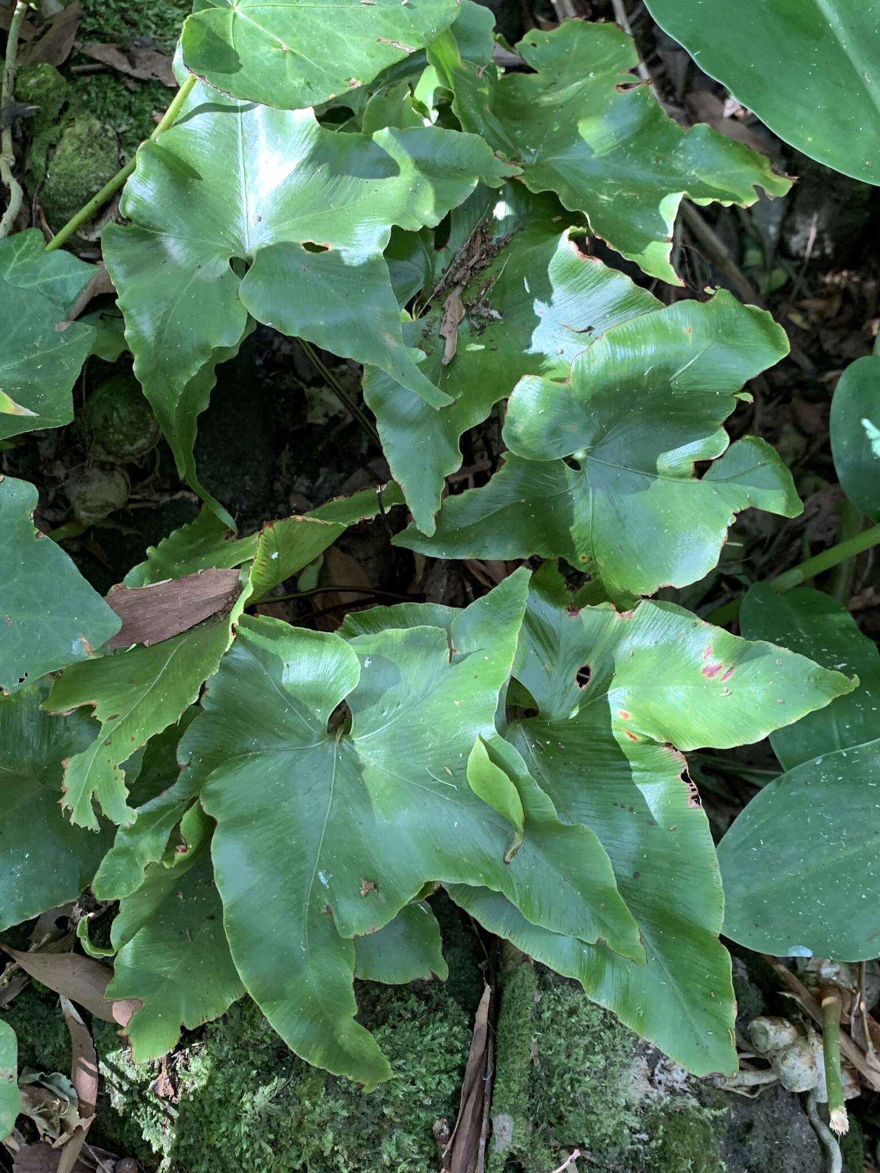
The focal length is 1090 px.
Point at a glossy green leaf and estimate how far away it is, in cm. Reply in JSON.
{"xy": [644, 793], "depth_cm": 28.7}
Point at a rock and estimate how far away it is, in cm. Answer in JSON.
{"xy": [121, 419], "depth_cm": 34.3}
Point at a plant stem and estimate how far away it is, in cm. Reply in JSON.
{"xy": [121, 173], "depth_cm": 32.5}
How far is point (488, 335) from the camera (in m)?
0.305
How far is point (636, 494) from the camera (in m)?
0.300
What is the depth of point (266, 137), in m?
0.290
